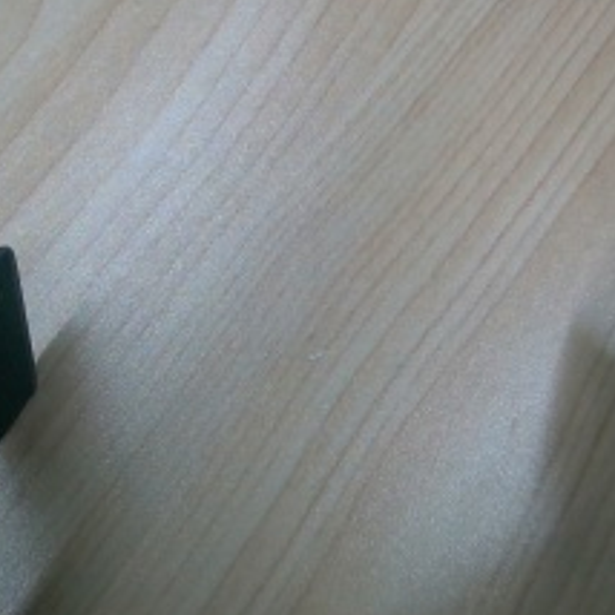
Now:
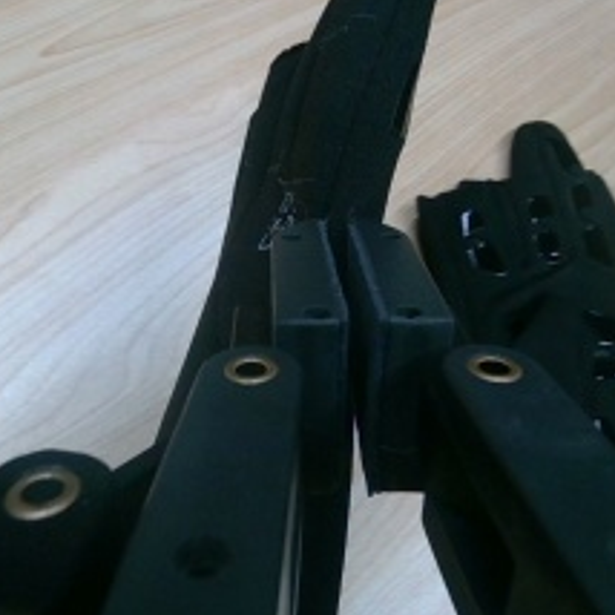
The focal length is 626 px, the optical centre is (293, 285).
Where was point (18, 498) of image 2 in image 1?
on the gripper
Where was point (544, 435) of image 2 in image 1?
on the gripper
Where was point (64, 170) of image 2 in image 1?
out of view
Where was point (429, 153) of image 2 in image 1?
out of view
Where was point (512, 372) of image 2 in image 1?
on the gripper
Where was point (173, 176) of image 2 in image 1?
out of view
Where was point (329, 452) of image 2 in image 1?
on the gripper
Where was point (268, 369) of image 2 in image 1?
on the gripper
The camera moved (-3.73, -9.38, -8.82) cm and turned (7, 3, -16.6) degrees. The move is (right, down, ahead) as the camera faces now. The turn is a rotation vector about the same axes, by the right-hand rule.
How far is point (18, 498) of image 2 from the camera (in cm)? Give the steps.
Match in image 1: it moves with the camera, so can't triangulate
Depth ≈ 6.0 cm
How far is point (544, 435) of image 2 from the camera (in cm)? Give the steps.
Match in image 1: it moves with the camera, so can't triangulate
Depth ≈ 6.3 cm
